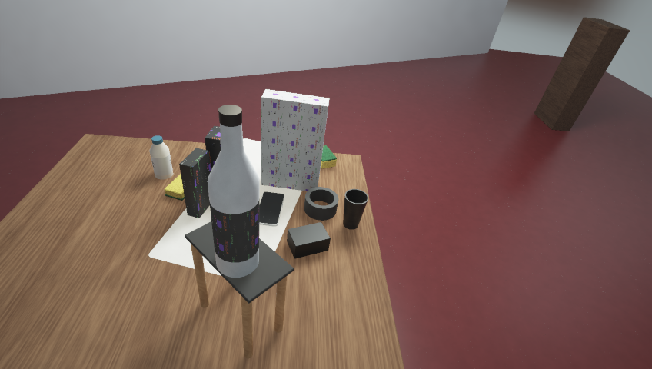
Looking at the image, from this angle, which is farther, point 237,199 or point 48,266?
point 48,266

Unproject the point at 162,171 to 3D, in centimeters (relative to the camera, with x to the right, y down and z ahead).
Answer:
(-51.1, -4.0, 112.5)

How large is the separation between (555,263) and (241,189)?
2063 mm

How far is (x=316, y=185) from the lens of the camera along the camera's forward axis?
116.1cm

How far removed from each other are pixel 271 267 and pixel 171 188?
1.869 ft

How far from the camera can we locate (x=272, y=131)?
1.053 m

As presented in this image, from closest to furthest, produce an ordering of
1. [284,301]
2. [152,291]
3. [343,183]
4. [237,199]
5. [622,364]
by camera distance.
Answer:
[237,199]
[284,301]
[152,291]
[343,183]
[622,364]

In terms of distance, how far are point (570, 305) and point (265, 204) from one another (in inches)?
63.91

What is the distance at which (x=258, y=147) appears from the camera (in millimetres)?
1349

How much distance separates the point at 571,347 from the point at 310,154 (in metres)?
1.471

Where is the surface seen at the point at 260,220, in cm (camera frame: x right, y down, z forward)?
(-19.0, 10.3, 103.7)

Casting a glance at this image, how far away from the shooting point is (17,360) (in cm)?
67.9

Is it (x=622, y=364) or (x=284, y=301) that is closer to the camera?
(x=284, y=301)

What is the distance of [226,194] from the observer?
51.1cm

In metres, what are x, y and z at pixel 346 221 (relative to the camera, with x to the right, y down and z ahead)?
(0.059, 0.109, 1.049)

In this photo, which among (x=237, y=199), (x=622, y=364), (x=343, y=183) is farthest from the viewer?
(x=622, y=364)

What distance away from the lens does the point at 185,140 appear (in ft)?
8.252

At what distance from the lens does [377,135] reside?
2.887m

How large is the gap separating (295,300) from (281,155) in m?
0.447

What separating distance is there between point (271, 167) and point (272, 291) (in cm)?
41.3

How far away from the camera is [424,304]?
1667 mm

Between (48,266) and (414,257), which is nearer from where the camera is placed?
(48,266)

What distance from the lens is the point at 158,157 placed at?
109.2cm
